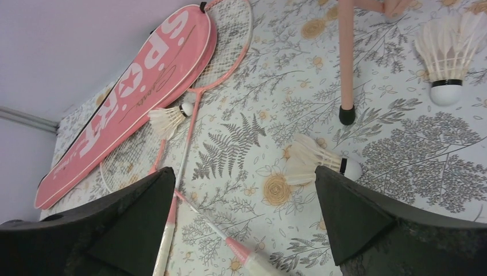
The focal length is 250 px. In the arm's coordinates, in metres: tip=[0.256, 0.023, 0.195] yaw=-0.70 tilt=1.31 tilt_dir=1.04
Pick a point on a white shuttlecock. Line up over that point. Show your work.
White shuttlecock: pixel (310, 156)
Spot straight below the gripper: (331, 207)
Offset right in the image: about -0.006 m
Offset up in the image: about 0.054 m
Image right, in the arm's axes = (cos(yaw), sin(yaw)) = (cos(-0.70), sin(-0.70)) = (0.765, -0.644)
Image up, in the arm's axes = (-sin(yaw), cos(yaw)) = (0.644, 0.765)
Move = offset right * image right + offset up * image up = -0.006 * (0.765, -0.644) + 0.054 * (0.644, 0.765) = (0.030, 0.045) m
Goal = tip + move = (0.256, 0.023) + (0.030, 0.045) = (0.286, 0.068) m
Distance to move = sqrt(0.030^2 + 0.045^2) = 0.054 m
Already lined up (within 0.02 m)? 0.054 >= 0.02, so no
